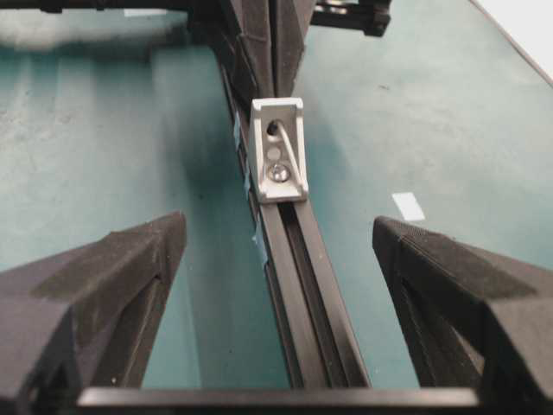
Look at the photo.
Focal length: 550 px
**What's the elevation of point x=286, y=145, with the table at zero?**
Around 4.7 centimeters

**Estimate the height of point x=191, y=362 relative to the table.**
Around 0.0 centimeters

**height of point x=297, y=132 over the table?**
Around 5.3 centimeters

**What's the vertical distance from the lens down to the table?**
Around 18.5 centimeters

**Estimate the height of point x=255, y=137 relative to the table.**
Around 5.3 centimeters

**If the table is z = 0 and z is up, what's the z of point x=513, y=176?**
Around 0.0 centimeters

